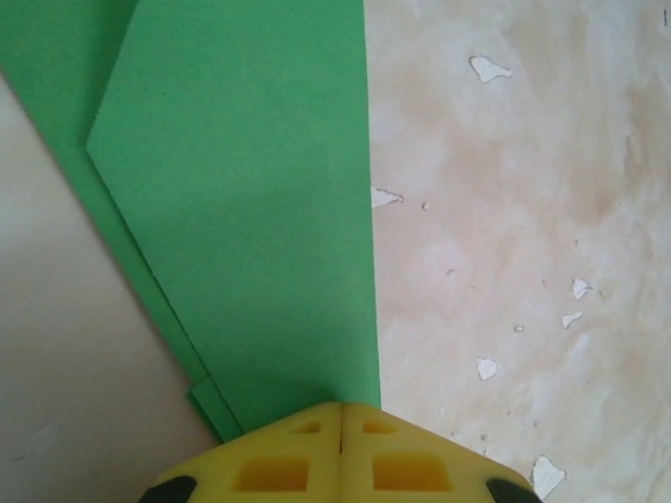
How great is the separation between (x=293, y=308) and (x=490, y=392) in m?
0.066

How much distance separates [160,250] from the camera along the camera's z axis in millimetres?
75

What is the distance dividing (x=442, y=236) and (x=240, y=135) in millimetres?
57

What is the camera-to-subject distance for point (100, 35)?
70 millimetres

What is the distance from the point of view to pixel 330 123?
0.087 meters

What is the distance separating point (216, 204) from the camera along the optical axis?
0.078m

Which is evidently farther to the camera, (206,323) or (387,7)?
(387,7)

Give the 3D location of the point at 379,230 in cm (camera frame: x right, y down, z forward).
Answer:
(1.0, -0.5, 10.4)

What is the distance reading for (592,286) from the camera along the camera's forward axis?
0.488ft

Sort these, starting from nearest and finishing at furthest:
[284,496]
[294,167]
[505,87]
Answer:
[284,496], [294,167], [505,87]

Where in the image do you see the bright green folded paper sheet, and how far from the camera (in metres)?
(247, 205), 0.080 metres

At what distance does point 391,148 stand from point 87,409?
78 mm

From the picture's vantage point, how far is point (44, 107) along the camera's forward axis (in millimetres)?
68

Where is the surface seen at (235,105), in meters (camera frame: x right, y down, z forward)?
(-0.017, -0.024, 0.078)

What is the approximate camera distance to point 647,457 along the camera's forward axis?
16.5cm

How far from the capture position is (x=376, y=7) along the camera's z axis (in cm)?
10.5

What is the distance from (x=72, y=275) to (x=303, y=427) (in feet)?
0.147
